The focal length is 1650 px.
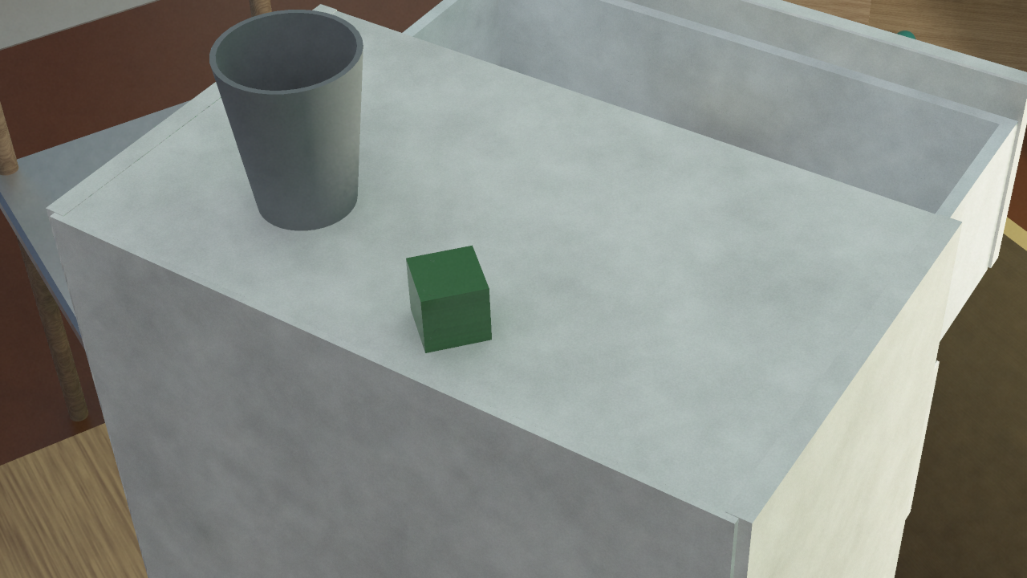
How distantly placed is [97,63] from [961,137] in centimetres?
249.5

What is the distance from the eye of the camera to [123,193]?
0.85 meters

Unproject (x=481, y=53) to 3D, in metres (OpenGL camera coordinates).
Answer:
(-0.021, 0.158, -1.108)

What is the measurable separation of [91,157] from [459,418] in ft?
5.10

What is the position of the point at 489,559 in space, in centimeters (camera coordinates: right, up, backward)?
(-1.2, -13.0, -79.2)

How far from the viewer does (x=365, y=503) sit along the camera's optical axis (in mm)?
827

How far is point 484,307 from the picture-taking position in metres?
0.74

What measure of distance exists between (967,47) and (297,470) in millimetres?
2525

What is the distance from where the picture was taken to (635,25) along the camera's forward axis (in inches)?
41.25

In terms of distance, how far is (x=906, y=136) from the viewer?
0.98m

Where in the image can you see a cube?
(449, 299)

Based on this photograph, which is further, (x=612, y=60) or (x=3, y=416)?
(x=3, y=416)

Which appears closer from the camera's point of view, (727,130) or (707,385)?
(707,385)

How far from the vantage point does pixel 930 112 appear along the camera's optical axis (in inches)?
37.84

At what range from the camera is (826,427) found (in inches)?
28.33

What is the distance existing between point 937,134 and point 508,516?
379mm

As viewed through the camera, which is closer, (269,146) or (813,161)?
(269,146)

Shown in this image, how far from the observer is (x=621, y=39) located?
3.482 ft
